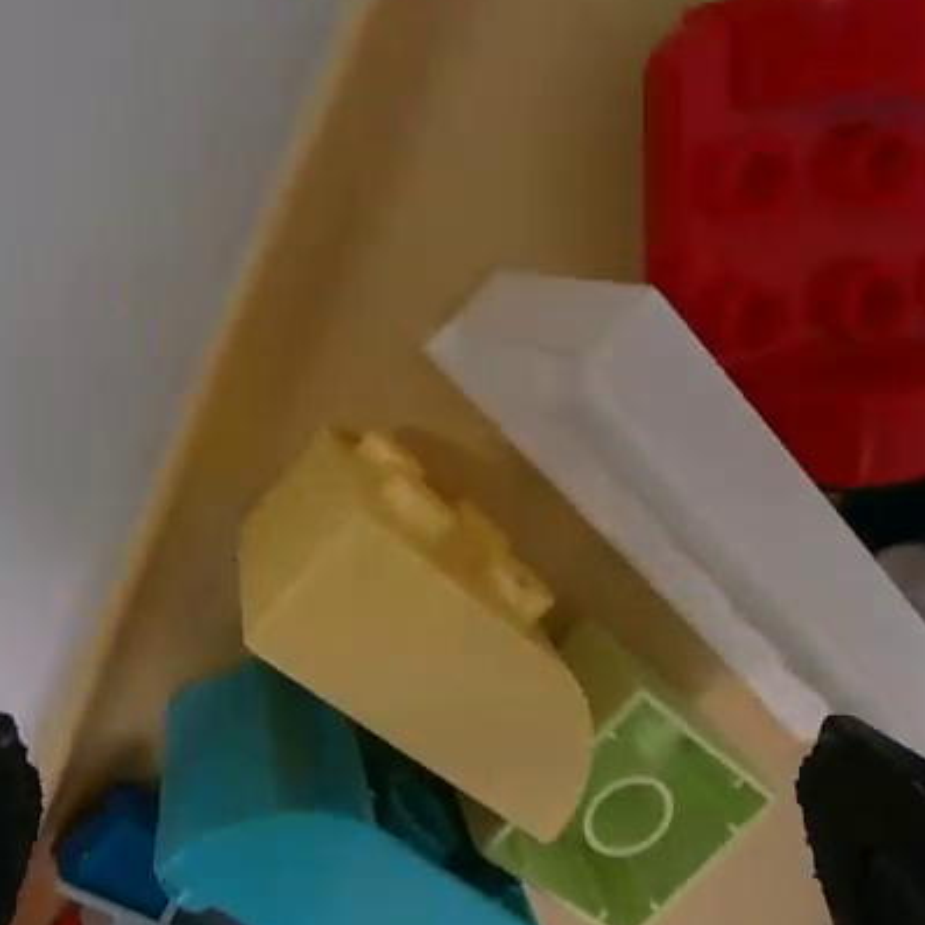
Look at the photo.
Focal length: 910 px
TCP delta to the yellow block at pixel (413, 641): 0.000 m to the right, 0.008 m up, 0.011 m forward
wrist image vertical delta from the gripper's centerline to the tray at pixel (532, 131): 0.057 m up
jaw tips to the tray at pixel (532, 131) forward along the tool axis: 0.053 m
the tray at pixel (532, 131) side relative to gripper (left/right): right
